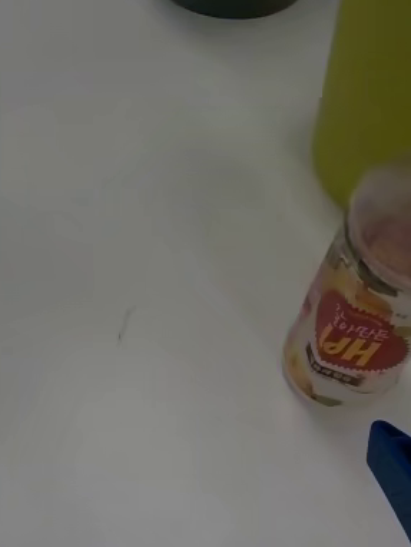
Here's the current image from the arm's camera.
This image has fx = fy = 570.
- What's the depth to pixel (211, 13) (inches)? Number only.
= 21.1
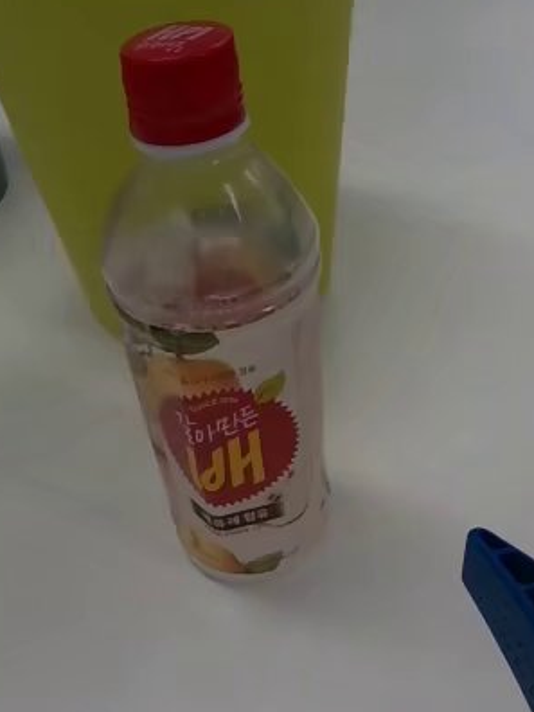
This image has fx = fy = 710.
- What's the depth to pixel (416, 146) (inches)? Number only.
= 21.3
